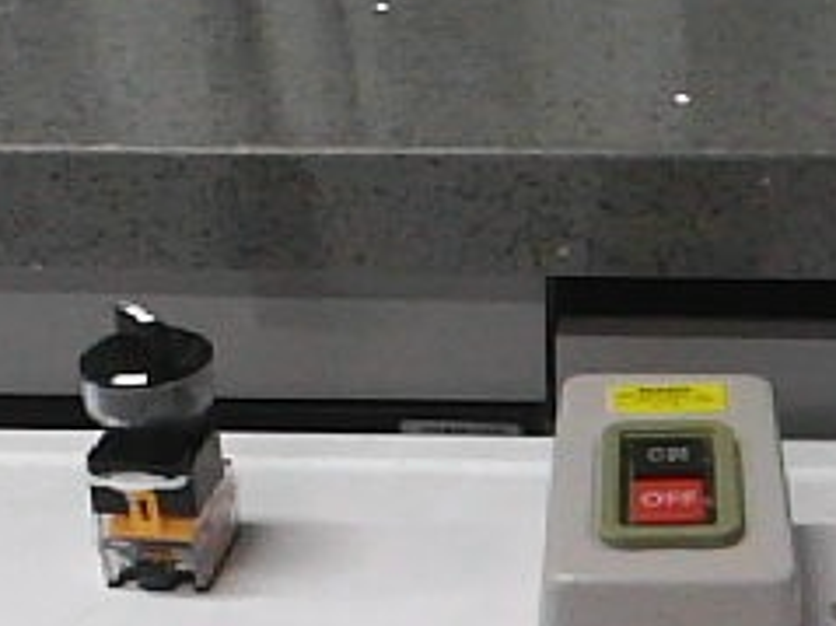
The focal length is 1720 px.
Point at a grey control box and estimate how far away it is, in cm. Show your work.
Location: (669, 561)
Opposite edges: (543, 563), (795, 563)
Size in the image = 795 - 543 = 252 px
True size ~ 5.5 cm
Distance = focal length * true size / size in the image = 1720 * 5.5 / 252 = 37.5 cm
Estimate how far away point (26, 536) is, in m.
0.493
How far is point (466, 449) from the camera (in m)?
0.530
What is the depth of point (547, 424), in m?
0.545
